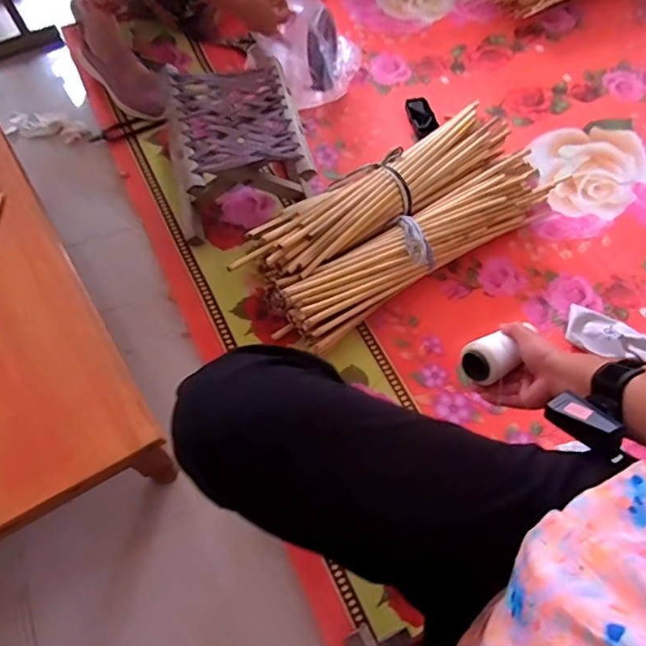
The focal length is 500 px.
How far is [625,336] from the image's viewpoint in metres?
0.872

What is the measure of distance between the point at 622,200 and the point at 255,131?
0.752 meters

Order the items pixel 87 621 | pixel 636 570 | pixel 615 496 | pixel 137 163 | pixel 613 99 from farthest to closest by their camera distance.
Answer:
pixel 613 99 > pixel 137 163 > pixel 87 621 > pixel 615 496 > pixel 636 570

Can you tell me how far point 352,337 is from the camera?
0.870m

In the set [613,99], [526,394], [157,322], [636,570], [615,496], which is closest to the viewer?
[636,570]

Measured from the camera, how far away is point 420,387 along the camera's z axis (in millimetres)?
830

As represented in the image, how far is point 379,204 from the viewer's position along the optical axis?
35.28 inches

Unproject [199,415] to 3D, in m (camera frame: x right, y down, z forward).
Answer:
(-0.085, 0.064, 0.341)

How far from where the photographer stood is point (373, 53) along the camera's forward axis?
1213 mm

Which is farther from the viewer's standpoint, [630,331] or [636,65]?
[636,65]

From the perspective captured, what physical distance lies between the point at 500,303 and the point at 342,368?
320 mm

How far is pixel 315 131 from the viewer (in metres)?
1.095

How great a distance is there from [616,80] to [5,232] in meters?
1.325

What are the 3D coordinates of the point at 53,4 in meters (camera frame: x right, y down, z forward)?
(-0.719, -0.849, 1.390)

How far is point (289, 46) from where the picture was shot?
1.066 metres

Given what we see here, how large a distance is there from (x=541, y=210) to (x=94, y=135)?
0.939 metres

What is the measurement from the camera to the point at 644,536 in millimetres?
340

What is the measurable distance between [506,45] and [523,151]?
0.417 meters

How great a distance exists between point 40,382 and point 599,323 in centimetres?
88.0

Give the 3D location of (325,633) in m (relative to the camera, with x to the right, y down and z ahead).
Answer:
(0.004, 0.425, 0.659)

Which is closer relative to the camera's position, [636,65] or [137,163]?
[137,163]

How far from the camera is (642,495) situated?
36.4 centimetres

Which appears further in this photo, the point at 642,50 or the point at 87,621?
the point at 642,50
